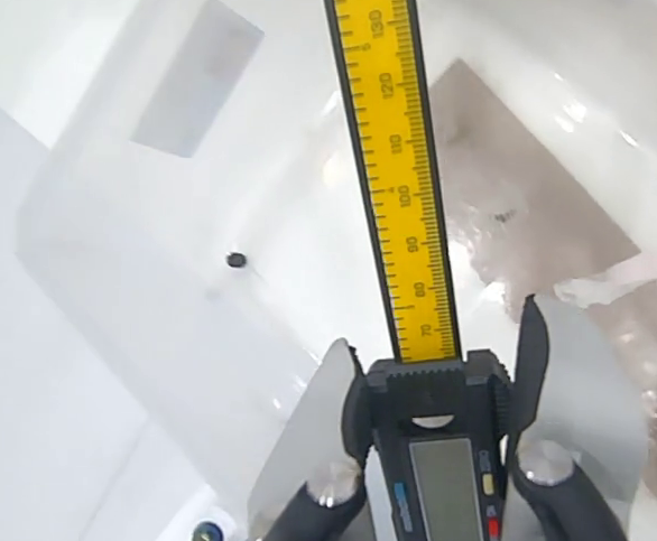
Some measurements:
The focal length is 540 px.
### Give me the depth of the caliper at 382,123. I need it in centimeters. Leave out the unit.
10.1

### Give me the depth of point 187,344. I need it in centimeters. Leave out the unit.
23.5

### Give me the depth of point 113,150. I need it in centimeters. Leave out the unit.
22.2

